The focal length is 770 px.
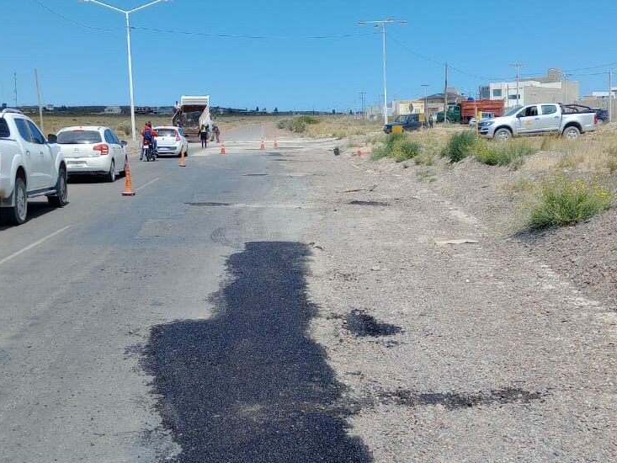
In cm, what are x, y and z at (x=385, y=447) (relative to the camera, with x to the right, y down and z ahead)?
(44, 124, 443)

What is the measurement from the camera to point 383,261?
10151 millimetres

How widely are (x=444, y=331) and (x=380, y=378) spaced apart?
1.36m

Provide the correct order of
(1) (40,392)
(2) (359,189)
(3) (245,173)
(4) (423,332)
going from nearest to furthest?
(1) (40,392) < (4) (423,332) < (2) (359,189) < (3) (245,173)

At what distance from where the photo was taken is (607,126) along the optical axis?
48364 mm

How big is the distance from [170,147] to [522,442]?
112ft

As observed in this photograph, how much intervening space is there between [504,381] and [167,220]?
9606 mm

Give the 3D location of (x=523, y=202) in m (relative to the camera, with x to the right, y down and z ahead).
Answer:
(3.77, -0.51, 13.53)

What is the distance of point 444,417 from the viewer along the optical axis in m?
4.89

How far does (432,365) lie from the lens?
588cm

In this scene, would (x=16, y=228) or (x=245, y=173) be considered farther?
(x=245, y=173)

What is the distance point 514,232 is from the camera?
11376 mm

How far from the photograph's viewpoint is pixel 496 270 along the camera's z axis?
30.5 ft

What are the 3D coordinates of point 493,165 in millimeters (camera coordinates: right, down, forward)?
(4890, -1745, 20326)

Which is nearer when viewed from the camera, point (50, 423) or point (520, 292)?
point (50, 423)

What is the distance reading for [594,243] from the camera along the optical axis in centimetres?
929

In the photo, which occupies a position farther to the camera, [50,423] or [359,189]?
[359,189]

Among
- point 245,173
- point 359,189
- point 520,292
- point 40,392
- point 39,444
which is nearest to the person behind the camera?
point 39,444

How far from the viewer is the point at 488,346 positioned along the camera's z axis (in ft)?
20.7

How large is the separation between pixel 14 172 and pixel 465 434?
10624 millimetres

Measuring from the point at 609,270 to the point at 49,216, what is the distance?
10.6m

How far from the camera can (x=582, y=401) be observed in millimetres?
5079

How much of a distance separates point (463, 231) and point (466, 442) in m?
8.13
